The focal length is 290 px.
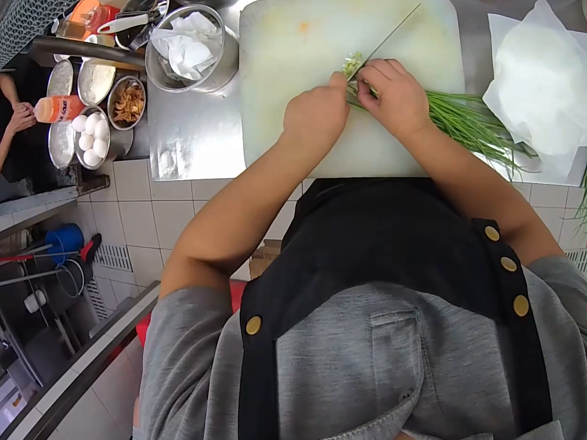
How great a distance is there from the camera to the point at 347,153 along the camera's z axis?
476mm

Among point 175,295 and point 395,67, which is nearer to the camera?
point 175,295

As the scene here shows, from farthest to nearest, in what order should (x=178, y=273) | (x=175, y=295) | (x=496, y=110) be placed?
(x=496, y=110) → (x=178, y=273) → (x=175, y=295)

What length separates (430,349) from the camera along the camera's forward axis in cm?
15.8

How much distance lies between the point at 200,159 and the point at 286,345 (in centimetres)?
45.6

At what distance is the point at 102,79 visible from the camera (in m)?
0.569

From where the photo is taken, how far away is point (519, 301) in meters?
0.153

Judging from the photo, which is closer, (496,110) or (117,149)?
(496,110)

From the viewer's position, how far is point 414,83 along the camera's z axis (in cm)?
36.4

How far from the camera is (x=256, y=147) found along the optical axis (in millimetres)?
495

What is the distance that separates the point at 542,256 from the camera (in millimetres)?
221

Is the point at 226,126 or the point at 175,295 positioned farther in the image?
the point at 226,126

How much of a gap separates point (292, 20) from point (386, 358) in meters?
0.508

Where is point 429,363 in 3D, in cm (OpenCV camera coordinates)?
(8.3, 9.1, 15.1)

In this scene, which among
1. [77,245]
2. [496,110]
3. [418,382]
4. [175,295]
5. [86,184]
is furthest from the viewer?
[77,245]

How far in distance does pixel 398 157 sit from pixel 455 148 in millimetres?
115

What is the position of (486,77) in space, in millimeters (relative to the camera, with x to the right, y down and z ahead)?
(374, -283, 427)

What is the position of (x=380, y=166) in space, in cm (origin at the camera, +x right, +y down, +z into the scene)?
(14.5, -8.9, 46.5)

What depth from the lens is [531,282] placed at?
0.574 ft

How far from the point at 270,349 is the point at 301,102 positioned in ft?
1.053

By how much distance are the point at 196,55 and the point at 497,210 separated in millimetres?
519

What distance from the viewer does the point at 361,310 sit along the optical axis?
0.190 meters

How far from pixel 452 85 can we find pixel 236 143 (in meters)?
0.402
